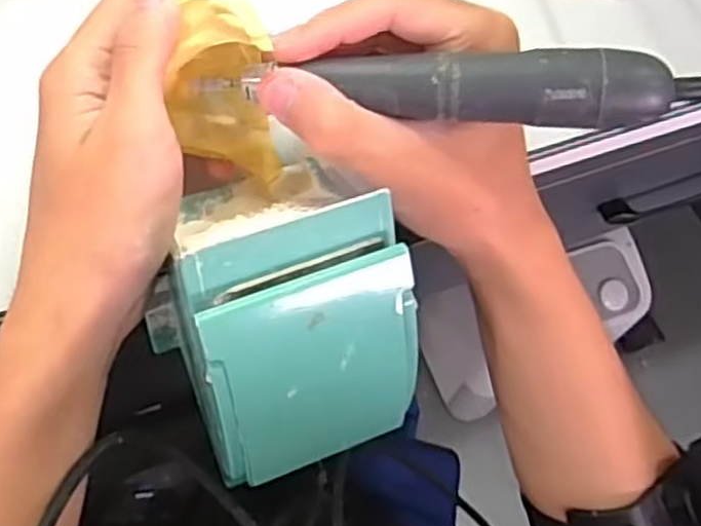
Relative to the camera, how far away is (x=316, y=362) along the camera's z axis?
0.271m

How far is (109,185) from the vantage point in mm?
253

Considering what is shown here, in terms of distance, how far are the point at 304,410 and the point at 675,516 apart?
17.7 cm

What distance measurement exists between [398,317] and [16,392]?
131 millimetres

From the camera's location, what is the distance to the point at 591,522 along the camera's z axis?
360 millimetres

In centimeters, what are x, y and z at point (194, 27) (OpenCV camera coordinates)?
(-5.8, -8.7, 27.3)

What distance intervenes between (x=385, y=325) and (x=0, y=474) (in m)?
0.137

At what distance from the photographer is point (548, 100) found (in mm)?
263

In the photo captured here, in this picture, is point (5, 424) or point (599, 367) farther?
point (599, 367)

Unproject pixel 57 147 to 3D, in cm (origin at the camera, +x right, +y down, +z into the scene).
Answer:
(-10.2, -4.0, 26.1)

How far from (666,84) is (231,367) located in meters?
0.172

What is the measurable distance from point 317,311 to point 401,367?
1.83 inches

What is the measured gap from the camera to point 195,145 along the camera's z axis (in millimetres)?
308

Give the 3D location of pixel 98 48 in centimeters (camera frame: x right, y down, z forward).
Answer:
(-9.2, -7.7, 26.8)

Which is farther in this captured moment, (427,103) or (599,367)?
(599,367)

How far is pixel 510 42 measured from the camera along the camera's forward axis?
28.8 centimetres

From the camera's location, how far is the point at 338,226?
0.857 feet

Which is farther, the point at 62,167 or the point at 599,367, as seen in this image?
the point at 599,367

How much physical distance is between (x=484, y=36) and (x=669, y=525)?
22.1cm

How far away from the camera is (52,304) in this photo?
260 millimetres

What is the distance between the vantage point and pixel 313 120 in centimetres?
26.8
